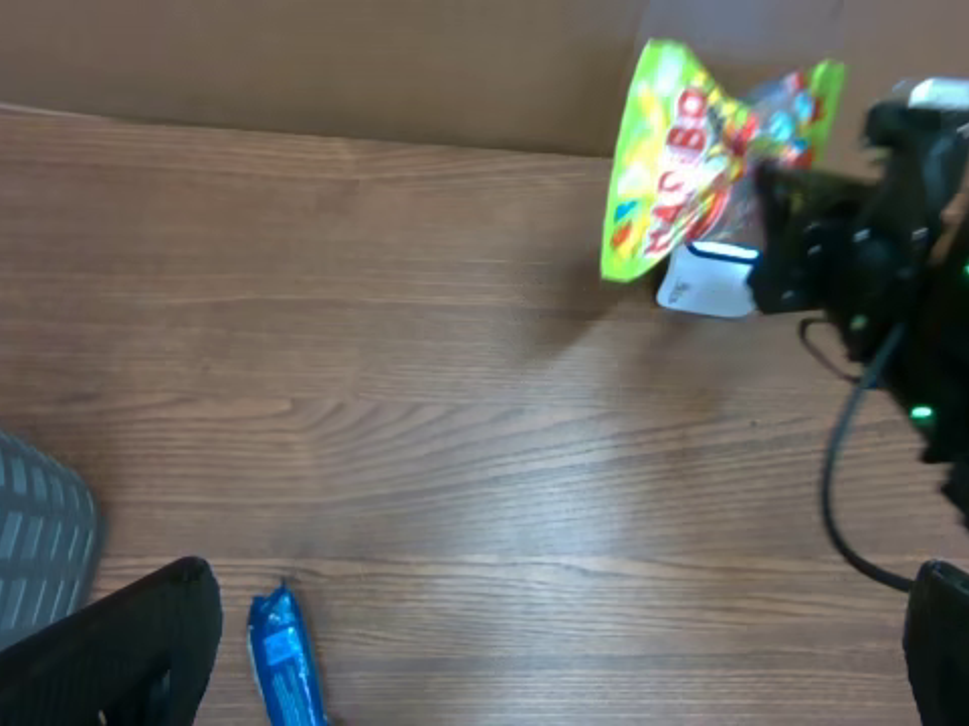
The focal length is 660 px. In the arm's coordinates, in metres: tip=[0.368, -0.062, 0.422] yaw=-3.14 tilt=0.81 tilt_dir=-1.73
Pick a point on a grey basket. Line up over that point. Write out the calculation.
Grey basket: at (3, 513)
Where the gripper would land: (459, 597)
Gap right in the picture: about -0.239 m
Gap up in the picture: about 0.036 m
Picture right, in the arm's axes = (cos(yaw), sin(yaw)) = (cos(-3.14), sin(-3.14)) = (-1.000, -0.002)
Picture up, in the arm's axes = (-sin(yaw), cos(yaw)) = (0.002, -1.000)
Move = gap right * picture right + gap up * picture up = -0.239 * (-1.000, -0.002) + 0.036 * (0.002, -1.000) = (0.239, -0.036) m
New position = tip + move = (0.368, -0.062) + (0.239, -0.036) = (0.607, -0.098) m
Distance to move = sqrt(0.239^2 + (-0.036)^2) = 0.242 m
Lined up already (within 0.02 m)? 0.242 >= 0.02, so no
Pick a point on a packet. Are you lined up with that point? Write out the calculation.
Packet: at (699, 134)
Where the gripper would land: (459, 597)
Gap right in the picture: about 0.124 m
Gap up in the picture: about 0.274 m
Picture right, in the arm's axes = (cos(yaw), sin(yaw)) = (cos(-3.14), sin(-3.14)) = (-1.000, -0.002)
Picture up, in the arm's axes = (-sin(yaw), cos(yaw)) = (0.002, -1.000)
Move = gap right * picture right + gap up * picture up = 0.124 * (-1.000, -0.002) + 0.274 * (0.002, -1.000) = (-0.123, -0.274) m
New position = tip + move = (0.368, -0.062) + (-0.123, -0.274) = (0.245, -0.336) m
Distance to move = sqrt((-0.123)^2 + (-0.274)^2) = 0.300 m
Lined up (within 0.02 m)? 0.300 >= 0.02, so no
